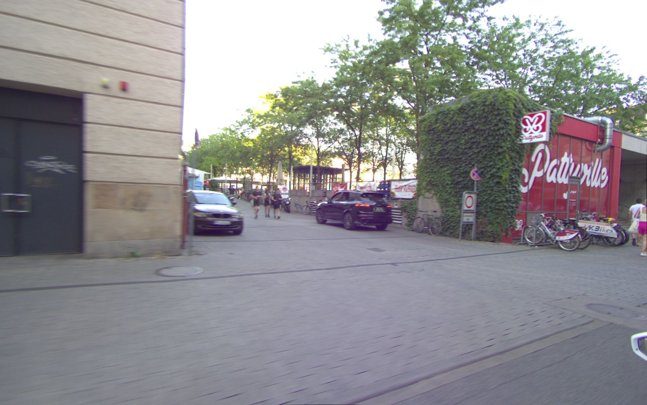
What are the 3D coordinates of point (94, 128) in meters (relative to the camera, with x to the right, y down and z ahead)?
(-4.48, -1.42, 6.43)

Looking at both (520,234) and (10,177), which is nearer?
(10,177)

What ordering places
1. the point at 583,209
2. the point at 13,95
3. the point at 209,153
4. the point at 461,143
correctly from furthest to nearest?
the point at 209,153 → the point at 583,209 → the point at 461,143 → the point at 13,95

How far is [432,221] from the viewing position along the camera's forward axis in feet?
47.2

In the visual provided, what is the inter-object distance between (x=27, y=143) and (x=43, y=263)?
2.33 meters

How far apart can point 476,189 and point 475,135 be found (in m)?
1.95

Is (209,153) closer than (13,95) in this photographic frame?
No

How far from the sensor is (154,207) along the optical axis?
6968mm

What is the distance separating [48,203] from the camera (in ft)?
21.8

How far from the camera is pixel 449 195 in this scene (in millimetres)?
13630

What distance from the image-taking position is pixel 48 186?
21.7ft

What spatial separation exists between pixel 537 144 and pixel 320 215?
9.86 meters

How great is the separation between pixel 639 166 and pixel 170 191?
95.4 ft

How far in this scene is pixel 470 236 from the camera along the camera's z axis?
12.5 m

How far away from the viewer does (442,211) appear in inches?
545

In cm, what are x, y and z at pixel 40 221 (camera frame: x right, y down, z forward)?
(-567, 31, 659)

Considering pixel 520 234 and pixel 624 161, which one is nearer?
pixel 520 234

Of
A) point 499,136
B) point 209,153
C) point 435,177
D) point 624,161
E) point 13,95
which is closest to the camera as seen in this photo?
point 13,95

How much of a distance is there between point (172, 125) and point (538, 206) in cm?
1362

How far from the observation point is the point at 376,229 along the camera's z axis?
14.4 meters

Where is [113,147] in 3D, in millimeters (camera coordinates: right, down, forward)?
(-4220, -1095, 6577)

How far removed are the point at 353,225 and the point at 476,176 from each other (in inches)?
227

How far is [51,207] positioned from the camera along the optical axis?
264 inches
